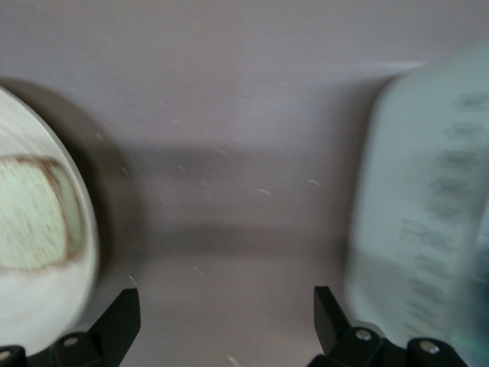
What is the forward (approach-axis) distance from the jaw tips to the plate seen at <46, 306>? 13.8 centimetres forward.
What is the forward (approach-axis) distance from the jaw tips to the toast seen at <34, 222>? 13.5 centimetres forward.
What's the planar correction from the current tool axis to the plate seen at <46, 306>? The gripper should go 19.9 centimetres to the left and 8.5 centimetres down.
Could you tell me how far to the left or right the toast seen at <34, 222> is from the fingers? Best guess: 20.1 centimetres to the left.
